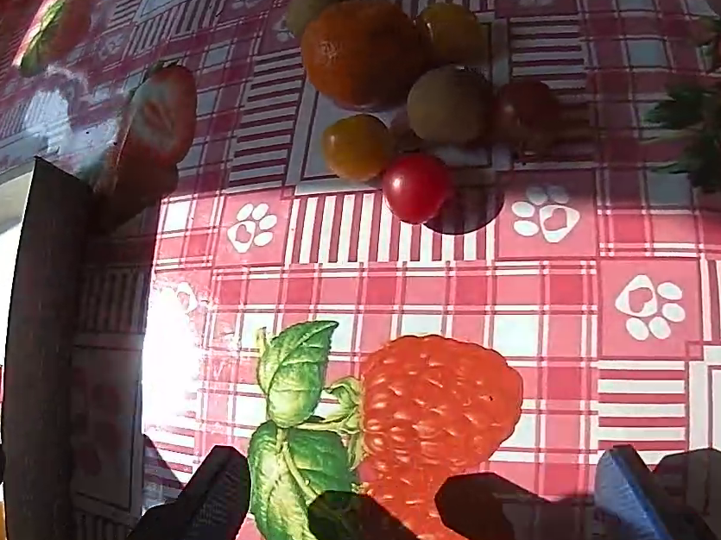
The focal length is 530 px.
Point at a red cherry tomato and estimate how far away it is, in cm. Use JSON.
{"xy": [416, 185], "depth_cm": 14.6}
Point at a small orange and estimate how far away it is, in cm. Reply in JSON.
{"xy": [363, 53], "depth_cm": 14.9}
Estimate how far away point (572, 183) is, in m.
0.15
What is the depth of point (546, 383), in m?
0.14
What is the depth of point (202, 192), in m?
0.19
